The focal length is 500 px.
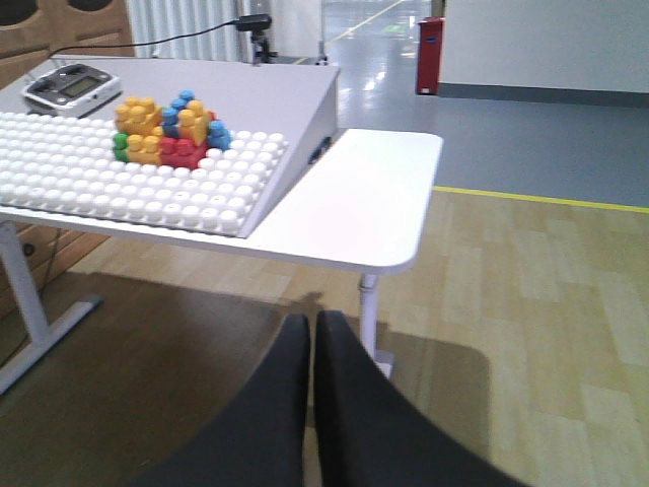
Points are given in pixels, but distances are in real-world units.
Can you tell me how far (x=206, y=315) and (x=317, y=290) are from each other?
382mm

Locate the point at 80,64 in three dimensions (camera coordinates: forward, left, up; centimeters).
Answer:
(112.5, 51.9, 35.5)

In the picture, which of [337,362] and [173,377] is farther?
[173,377]

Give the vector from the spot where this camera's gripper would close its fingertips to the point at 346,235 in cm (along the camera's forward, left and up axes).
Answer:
(61.6, -4.9, 1.1)

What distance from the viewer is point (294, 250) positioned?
704 millimetres

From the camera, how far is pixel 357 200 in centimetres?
83.4

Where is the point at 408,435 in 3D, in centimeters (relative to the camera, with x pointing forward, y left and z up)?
(6.9, -1.3, -2.9)

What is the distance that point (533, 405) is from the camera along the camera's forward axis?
1.281m

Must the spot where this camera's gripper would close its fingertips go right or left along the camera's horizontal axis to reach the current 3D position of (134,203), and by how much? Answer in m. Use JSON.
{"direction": "left", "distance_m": 0.276}

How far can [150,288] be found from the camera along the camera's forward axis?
175.1cm

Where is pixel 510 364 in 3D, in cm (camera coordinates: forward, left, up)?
(140.6, -55.1, -39.5)

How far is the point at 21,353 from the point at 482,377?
127.1cm

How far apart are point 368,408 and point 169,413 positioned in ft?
4.358

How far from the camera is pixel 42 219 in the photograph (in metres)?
0.805

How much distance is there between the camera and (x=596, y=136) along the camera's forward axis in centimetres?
317.8

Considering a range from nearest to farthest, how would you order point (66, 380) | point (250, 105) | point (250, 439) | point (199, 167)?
1. point (250, 439)
2. point (199, 167)
3. point (250, 105)
4. point (66, 380)

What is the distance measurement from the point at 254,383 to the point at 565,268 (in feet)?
6.497

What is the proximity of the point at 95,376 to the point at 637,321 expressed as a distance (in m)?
1.615

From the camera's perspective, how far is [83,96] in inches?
40.96

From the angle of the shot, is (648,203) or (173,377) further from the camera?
(648,203)

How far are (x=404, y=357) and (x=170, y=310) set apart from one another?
2.486ft

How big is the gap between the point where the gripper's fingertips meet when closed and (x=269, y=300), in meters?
1.578

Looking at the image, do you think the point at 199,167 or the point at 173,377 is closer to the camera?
the point at 199,167

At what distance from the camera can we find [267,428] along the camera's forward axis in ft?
0.235

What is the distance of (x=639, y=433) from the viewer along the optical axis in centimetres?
119.5

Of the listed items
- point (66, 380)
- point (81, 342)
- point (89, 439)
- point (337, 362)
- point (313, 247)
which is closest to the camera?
point (337, 362)

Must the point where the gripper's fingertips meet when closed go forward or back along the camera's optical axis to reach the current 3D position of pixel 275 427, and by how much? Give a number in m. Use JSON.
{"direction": "back", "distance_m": 0.049}
